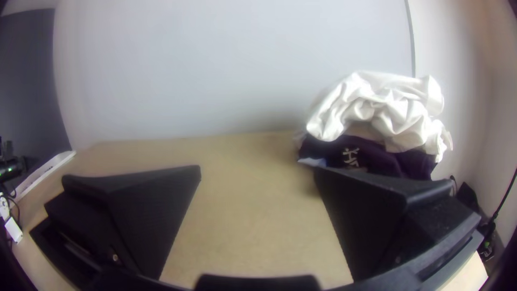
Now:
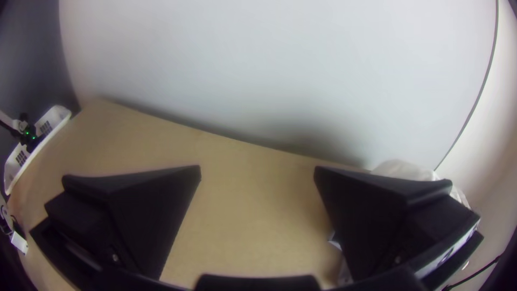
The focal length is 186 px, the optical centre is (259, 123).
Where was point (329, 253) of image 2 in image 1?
[308, 175]
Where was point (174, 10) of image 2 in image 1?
[157, 55]
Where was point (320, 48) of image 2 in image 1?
[260, 52]
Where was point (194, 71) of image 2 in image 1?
[177, 98]
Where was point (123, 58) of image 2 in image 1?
[120, 104]
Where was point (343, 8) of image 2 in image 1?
[267, 19]
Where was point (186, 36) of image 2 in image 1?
[168, 73]
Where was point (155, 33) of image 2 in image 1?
[145, 76]
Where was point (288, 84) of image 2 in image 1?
[247, 86]
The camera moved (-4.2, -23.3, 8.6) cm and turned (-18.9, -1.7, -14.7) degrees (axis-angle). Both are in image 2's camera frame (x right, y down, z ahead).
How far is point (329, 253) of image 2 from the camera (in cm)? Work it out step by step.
Match in image 1: (308, 175)
Lens distortion: too large to triangulate
Depth ≈ 26.4 cm
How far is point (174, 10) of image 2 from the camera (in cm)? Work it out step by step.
Match in image 1: (157, 55)
Lens distortion: too large to triangulate
Depth ≈ 42.8 cm
